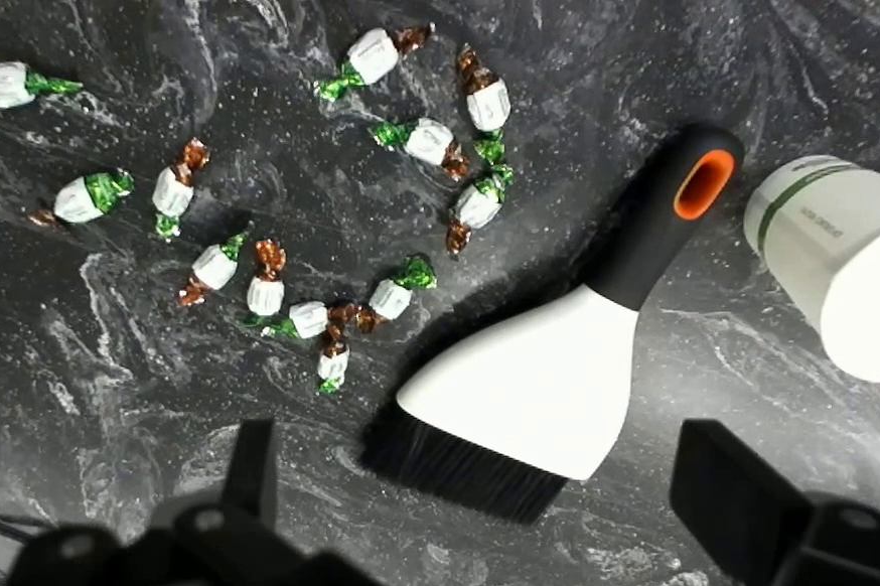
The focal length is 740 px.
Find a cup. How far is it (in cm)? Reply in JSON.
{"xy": [858, 238], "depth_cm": 32.3}
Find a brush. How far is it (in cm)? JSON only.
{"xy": [500, 426], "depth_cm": 46.6}
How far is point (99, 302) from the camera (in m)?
0.45
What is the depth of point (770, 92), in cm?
38.2
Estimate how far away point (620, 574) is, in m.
0.59
